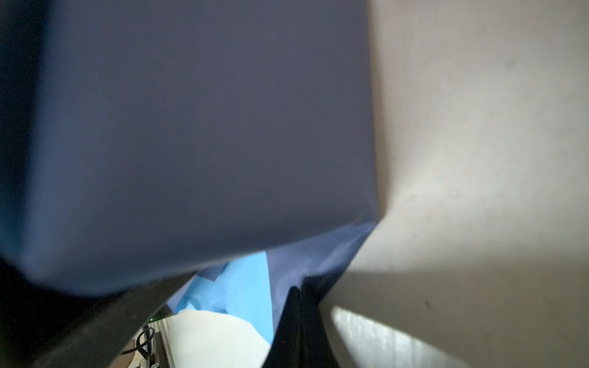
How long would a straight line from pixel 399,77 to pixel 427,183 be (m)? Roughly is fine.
0.04 metres
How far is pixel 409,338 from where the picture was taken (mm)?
64 millimetres
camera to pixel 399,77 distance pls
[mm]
70 millimetres
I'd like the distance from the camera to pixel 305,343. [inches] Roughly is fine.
3 inches
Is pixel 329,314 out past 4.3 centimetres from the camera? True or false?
True
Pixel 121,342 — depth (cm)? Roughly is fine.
6 centimetres
